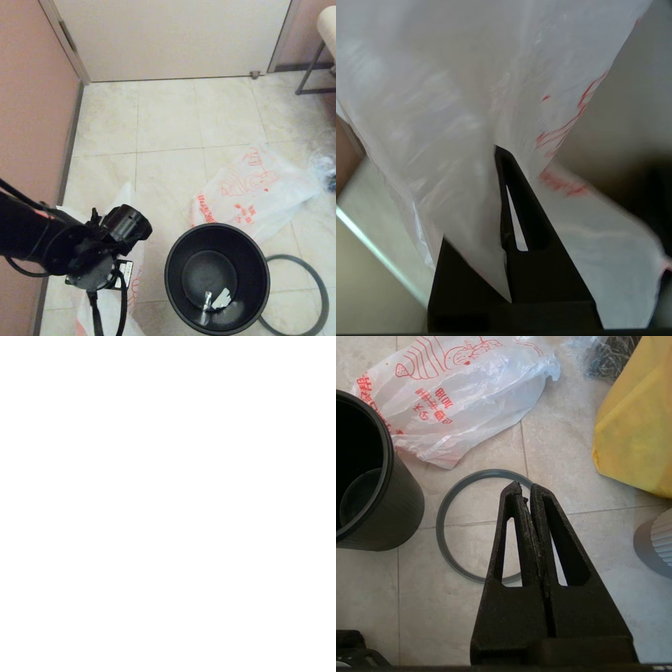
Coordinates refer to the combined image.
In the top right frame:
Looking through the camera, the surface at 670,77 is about 442 millimetres away.
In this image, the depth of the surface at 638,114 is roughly 481 millimetres.
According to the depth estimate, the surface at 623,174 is 549 millimetres from the camera.
